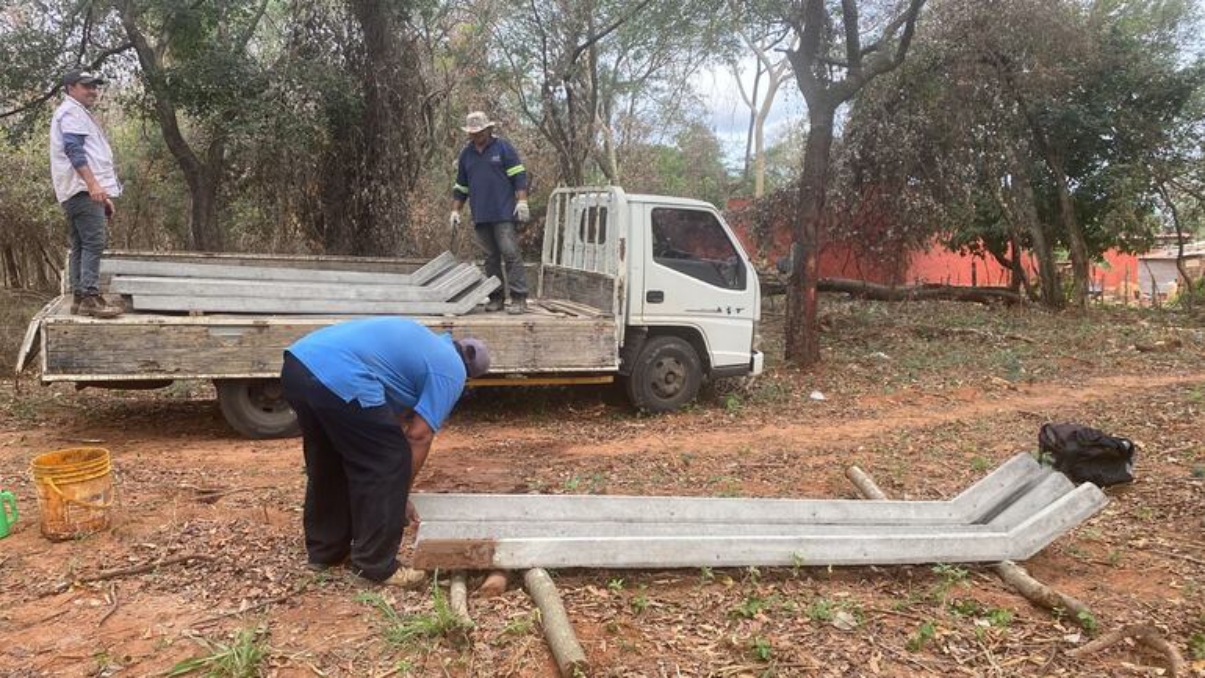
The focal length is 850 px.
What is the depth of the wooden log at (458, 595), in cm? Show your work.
Edges: (458, 571), (463, 624)
Actual span: about 23.4 cm
Span in pixels = sqrt((463 - 458)^2 + (624 - 571)^2) = 53 px
Distance = focal length * actual span / span in pixels = 850 * 23.4 / 53 = 375.3 cm
